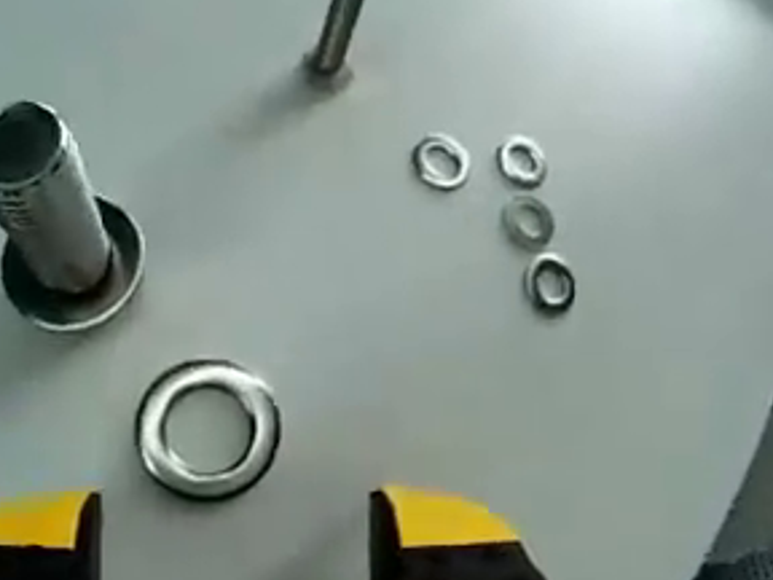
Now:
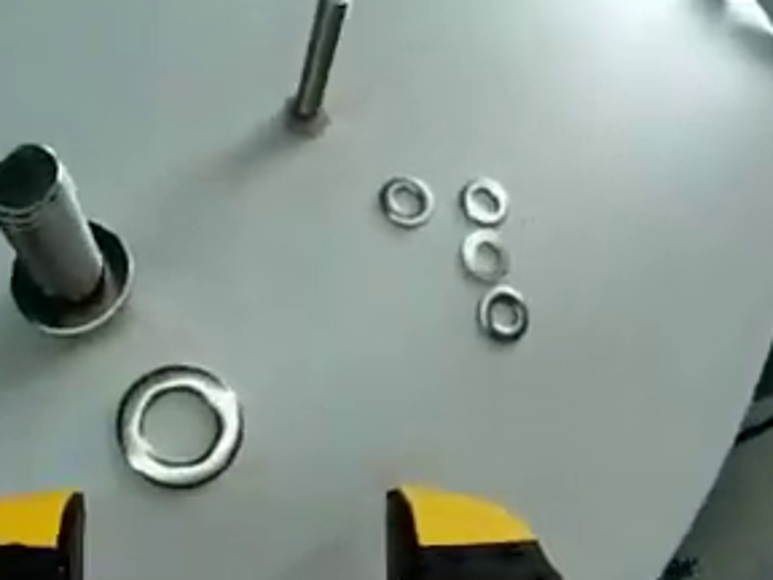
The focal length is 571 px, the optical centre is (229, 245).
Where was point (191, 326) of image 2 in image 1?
[214, 312]
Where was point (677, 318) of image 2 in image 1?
[713, 280]
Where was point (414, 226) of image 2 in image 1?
[451, 189]
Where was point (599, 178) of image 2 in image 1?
[628, 135]
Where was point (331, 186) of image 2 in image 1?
[358, 147]
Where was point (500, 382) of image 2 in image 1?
[549, 358]
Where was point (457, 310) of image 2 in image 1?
[501, 280]
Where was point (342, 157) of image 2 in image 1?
[367, 114]
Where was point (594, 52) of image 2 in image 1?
[609, 6]
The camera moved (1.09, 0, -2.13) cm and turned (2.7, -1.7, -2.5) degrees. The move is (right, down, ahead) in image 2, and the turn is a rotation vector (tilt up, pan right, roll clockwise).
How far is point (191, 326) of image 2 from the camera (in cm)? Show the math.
Same point in image 1: (214, 312)
Lens distortion: small
Without the rotation = (214, 312) rotated by (-2.7, 1.7, 2.5) degrees = (227, 339)
Parallax in x = 227 - 191 = 36 px
Pixels from centre = 227 - 229 = -2 px
Depth = (focal length * move right - pixels from centre * move ahead) / parallax = (571 * 1.09 - (-2) * (-2.13)) / 36 = (622.39 - 4.26) / 36 = 618.13 / 36 = 17.2 cm
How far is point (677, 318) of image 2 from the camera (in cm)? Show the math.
Same point in image 1: (713, 280)
Lens distortion: too large to triangulate
Estimated depth: about 17.8 cm
